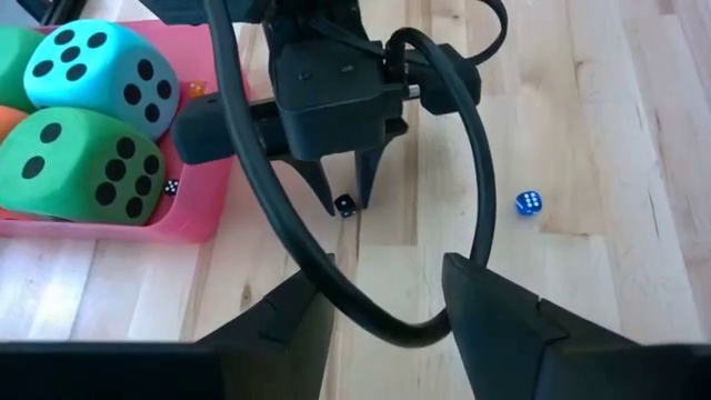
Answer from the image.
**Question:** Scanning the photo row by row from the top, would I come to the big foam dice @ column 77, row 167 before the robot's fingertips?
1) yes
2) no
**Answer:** 1

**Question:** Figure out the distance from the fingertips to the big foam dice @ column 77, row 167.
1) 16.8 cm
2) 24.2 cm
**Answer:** 2

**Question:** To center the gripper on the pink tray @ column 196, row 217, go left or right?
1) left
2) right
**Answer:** 1

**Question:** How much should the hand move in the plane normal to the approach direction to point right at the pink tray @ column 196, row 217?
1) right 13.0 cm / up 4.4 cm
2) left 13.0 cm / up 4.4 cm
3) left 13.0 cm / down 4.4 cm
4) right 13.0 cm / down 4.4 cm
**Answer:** 3

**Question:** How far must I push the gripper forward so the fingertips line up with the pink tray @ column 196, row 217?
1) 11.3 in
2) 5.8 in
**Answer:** 2

